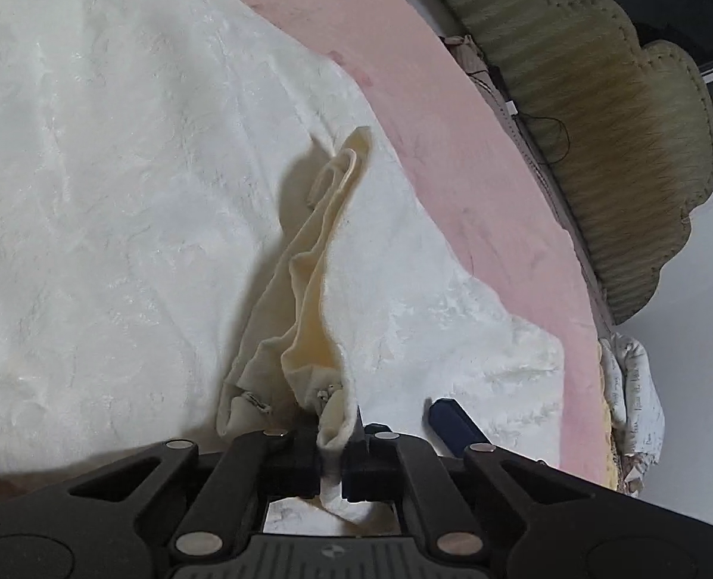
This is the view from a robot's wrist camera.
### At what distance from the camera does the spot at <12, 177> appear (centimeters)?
9.3 centimeters

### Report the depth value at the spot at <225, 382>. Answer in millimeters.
126 millimeters

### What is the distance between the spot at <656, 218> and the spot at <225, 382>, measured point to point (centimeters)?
210.2 centimeters

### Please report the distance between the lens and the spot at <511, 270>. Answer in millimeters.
451 millimeters

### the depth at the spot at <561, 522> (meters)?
0.063 meters

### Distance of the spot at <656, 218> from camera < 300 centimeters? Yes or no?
Yes

